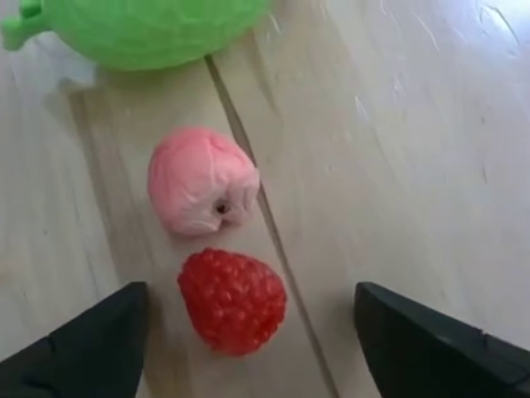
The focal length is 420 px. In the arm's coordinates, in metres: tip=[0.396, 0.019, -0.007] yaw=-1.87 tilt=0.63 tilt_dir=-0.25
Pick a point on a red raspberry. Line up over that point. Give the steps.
Red raspberry: pixel (232, 298)
Going straight down, the gripper lands at: (263, 300)
Offset right in the picture: about -0.008 m
Offset up in the picture: about 0.000 m
Picture right, in the arm's axes = (cos(yaw), sin(yaw)) = (cos(-1.87), sin(-1.87)) = (-0.295, -0.956)
Picture up, in the arm's axes = (-sin(yaw), cos(yaw)) = (0.956, -0.295)
Move = offset right * picture right + offset up * picture up = -0.008 * (-0.295, -0.956) + 0.000 * (0.956, -0.295) = (0.002, 0.008) m
Goal = tip + move = (0.396, 0.019) + (0.002, 0.008) = (0.398, 0.027) m
Distance to move = sqrt(0.002^2 + 0.008^2) = 0.008 m
Lined up before moving (within 0.02 m)? 0.008 < 0.02, so yes
